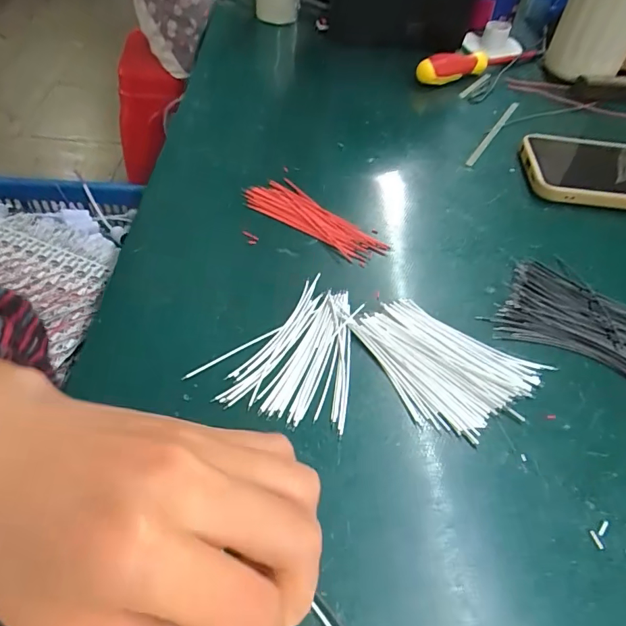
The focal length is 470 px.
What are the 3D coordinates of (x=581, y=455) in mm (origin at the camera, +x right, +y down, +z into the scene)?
(130, 69, 227)

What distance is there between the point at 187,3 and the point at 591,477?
1094 mm

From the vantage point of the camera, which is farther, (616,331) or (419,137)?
(419,137)

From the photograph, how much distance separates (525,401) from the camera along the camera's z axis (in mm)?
243

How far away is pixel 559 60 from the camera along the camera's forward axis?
0.492m

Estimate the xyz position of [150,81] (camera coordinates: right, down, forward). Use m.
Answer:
(-0.385, -0.548, 1.110)

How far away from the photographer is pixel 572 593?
0.187 meters

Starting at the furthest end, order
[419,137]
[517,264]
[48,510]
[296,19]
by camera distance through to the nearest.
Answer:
[296,19] → [419,137] → [517,264] → [48,510]

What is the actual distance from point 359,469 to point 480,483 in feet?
0.181

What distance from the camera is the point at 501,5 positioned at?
0.537 meters

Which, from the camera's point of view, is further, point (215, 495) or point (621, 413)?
point (621, 413)

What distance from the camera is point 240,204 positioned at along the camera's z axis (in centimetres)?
32.2

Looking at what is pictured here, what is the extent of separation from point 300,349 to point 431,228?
14.6 cm

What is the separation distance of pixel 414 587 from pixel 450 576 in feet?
0.052

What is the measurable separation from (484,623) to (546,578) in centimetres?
3.3

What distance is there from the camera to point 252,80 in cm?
43.0

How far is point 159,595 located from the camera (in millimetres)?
119

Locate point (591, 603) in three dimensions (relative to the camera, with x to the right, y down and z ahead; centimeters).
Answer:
(11.0, 11.5, 18.5)

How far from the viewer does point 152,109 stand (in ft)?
3.653

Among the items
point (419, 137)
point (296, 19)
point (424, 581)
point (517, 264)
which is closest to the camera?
point (424, 581)

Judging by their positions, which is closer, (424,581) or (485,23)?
(424,581)

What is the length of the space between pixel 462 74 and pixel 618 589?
0.449m

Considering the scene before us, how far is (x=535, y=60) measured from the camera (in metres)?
0.522
